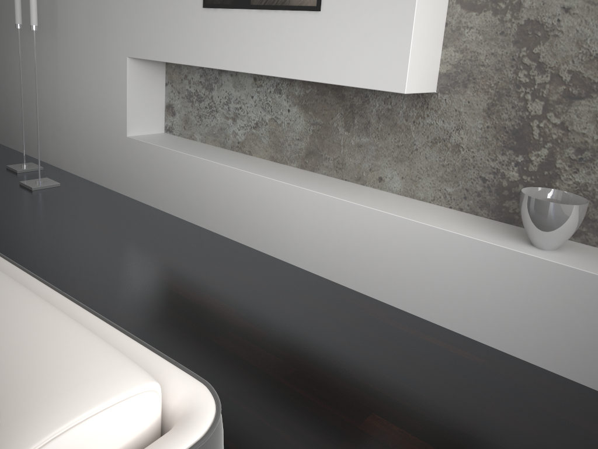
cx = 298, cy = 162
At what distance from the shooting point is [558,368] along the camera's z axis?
1749 mm

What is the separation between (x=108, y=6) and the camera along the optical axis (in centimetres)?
314

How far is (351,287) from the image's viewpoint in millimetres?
2255

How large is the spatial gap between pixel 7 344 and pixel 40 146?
12.6ft

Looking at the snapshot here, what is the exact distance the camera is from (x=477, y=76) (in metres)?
2.07

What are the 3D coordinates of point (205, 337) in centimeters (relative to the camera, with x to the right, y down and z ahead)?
(-33, 61, 180)

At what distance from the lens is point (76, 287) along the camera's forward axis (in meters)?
2.08

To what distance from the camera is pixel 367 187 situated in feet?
8.06

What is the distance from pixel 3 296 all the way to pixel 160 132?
2850 mm

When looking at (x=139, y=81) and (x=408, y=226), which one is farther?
(x=139, y=81)

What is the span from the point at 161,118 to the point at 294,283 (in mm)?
1632

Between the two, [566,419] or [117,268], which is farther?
[117,268]

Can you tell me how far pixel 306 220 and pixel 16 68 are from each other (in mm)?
2975

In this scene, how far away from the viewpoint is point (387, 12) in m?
1.98

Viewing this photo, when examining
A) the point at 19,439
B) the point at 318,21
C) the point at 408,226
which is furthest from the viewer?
the point at 318,21

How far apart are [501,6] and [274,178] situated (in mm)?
1236

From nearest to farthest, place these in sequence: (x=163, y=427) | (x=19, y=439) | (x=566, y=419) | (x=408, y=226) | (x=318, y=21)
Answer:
(x=19, y=439) < (x=163, y=427) < (x=566, y=419) < (x=408, y=226) < (x=318, y=21)

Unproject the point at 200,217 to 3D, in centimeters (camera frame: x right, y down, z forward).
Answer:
(-54, 30, 284)

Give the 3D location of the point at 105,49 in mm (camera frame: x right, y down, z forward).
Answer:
(-1214, -706, 3223)

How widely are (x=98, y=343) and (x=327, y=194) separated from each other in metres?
1.77

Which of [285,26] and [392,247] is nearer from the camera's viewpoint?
[392,247]

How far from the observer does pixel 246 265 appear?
2407 mm

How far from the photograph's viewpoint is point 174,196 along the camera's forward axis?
2.97 m
